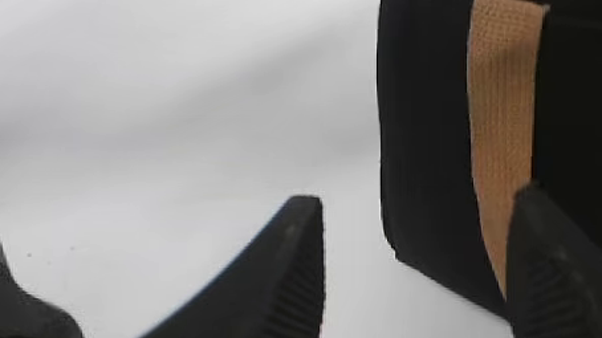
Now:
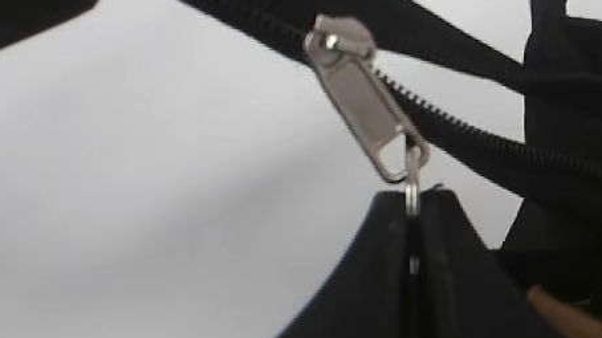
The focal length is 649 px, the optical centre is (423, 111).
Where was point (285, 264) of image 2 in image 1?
[295, 115]
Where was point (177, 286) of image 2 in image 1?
[206, 133]
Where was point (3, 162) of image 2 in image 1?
[51, 49]
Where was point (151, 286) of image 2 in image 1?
[185, 134]
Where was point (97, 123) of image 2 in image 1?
[132, 20]
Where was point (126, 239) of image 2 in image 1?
[162, 102]
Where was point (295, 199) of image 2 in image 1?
[301, 71]
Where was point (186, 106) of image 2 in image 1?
[208, 7]
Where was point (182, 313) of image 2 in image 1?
[212, 151]
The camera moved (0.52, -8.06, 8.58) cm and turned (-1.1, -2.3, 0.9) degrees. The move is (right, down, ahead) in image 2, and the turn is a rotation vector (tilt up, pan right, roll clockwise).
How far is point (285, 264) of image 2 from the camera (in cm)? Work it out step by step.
Same point in image 1: (295, 115)
Lens distortion: small
Without the rotation = (295, 115) rotated by (1.1, 2.3, -0.9) degrees = (322, 104)
Parallax in y = 104 - 264 = -160 px
Pixels from centre = 104 - 111 = -7 px
Depth = (focal length * move down - pixels from centre * move ahead) / parallax = (649 * (-8.06) - (-7) * 8.58) / (-160) = (-5230.94 - (-60.06)) / (-160) = -5170.88 / (-160) = 32.3 cm
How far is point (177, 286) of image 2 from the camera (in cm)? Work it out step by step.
Same point in image 1: (206, 133)
Lens distortion: small
Without the rotation = (206, 133) rotated by (1.1, 2.3, -0.9) degrees = (235, 123)
Parallax in y = 123 - 286 = -163 px
Pixels from centre = 123 - 111 = 12 px
Depth = (focal length * move down - pixels from centre * move ahead) / parallax = (649 * (-8.06) - 12 * 8.58) / (-163) = (-5230.94 - 102.96) / (-163) = -5333.9 / (-163) = 32.7 cm
